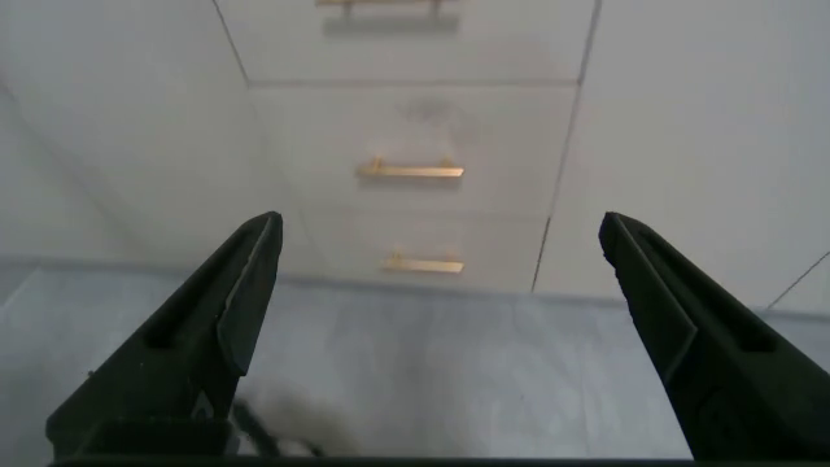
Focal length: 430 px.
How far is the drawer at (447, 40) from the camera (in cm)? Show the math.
True span ≈ 37.0 cm
Endpoints: (232, 40), (585, 40)
Span in pixels = 585 − 232 = 353 px
Depth = focal length × true span / span in pixels = 430 × 37.0 / 353 = 45.1 cm
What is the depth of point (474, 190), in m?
0.578
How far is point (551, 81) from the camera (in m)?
0.450
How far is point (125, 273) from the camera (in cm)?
101.9
